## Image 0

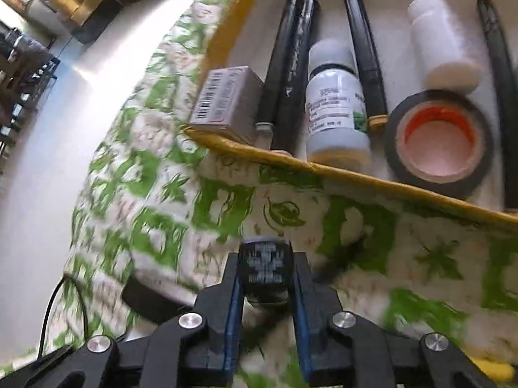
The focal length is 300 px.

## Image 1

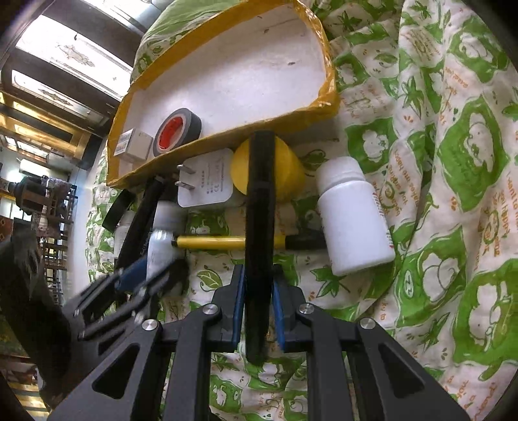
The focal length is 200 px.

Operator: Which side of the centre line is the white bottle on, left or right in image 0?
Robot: right
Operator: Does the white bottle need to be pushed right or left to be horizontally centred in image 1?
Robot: left
